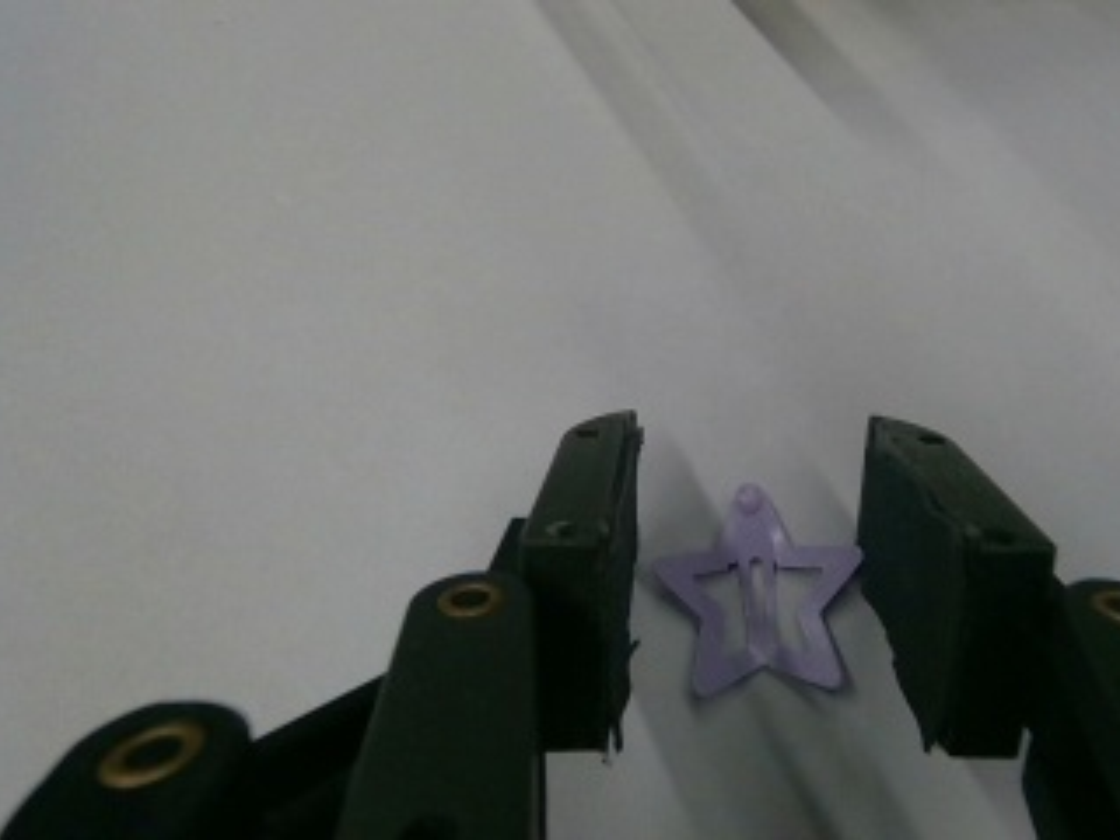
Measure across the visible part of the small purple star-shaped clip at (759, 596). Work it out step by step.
Physical span ≈ 2.5 cm
Endpoints: (753, 487), (763, 666)
Span in pixels = sqrt((763 - 753)^2 + (666 - 487)^2) = 179 px
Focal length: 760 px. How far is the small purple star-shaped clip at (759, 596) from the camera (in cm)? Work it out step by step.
Depth = focal length * physical span / span in pixels = 760 * 2.5 / 179 = 10.6 cm
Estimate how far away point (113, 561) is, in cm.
10.9
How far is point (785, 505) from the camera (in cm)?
11.3
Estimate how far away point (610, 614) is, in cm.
7.2
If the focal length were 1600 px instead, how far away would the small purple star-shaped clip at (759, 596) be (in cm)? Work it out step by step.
Depth = focal length * physical span / span in pixels = 1600 * 2.5 / 179 = 22.3 cm
